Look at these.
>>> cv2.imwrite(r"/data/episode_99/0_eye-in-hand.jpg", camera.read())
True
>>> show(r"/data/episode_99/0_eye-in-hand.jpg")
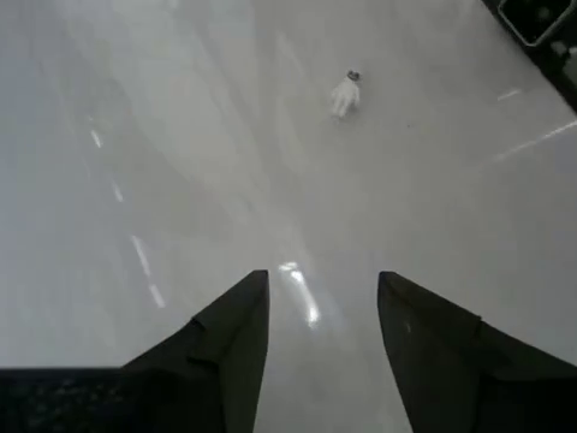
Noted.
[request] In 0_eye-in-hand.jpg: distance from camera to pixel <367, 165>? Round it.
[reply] 26 cm.
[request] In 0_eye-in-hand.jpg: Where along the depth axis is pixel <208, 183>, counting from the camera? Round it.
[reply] 25 cm.
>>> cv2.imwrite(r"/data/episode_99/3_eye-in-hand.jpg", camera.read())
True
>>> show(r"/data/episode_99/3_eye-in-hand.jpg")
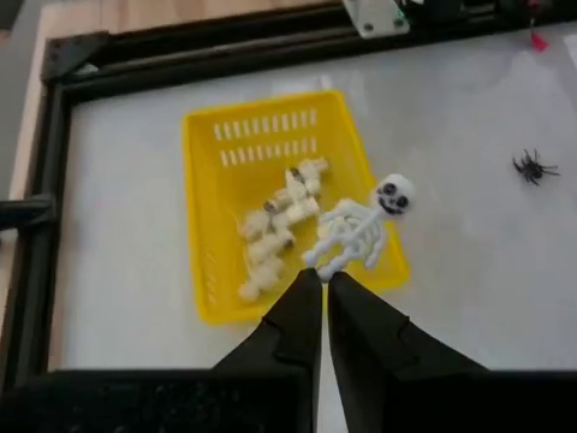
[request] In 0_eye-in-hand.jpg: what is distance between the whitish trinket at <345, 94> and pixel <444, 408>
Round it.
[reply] 23 cm.
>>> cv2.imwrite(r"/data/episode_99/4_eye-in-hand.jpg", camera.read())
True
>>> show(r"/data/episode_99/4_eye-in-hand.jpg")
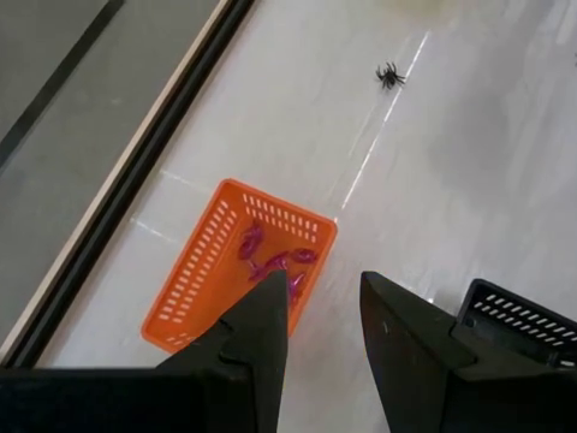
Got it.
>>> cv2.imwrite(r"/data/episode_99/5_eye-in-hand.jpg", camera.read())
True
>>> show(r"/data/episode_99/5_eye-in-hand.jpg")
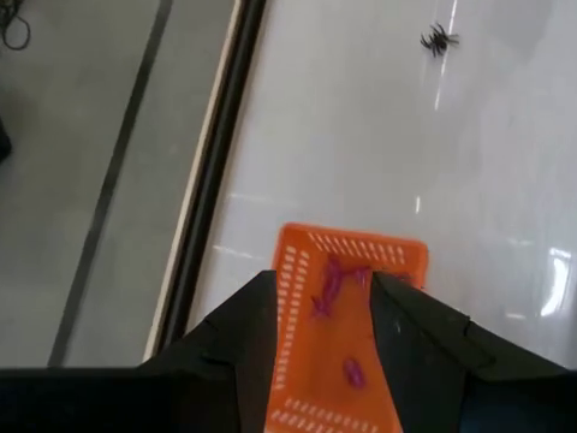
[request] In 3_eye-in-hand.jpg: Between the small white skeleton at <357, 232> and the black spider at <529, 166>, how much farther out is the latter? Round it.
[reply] 20 cm.
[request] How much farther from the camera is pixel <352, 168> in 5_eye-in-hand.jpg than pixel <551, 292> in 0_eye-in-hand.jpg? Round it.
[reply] 12 cm.
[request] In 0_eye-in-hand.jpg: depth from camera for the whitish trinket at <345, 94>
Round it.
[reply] 27 cm.
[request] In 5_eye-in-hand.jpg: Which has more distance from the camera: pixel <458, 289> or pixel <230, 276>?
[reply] Pixel <230, 276>.
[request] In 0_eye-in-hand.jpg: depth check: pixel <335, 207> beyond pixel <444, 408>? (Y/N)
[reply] Y.
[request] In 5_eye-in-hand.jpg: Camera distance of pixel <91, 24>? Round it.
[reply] 199 cm.
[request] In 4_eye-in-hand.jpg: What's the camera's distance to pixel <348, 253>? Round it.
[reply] 38 cm.
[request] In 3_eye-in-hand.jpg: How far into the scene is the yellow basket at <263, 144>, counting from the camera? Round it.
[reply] 30 cm.
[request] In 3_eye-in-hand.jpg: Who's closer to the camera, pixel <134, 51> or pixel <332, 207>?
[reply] Pixel <332, 207>.
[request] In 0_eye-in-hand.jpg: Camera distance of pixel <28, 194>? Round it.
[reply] 24 cm.
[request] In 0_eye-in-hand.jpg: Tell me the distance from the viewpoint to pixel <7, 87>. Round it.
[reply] 26 cm.
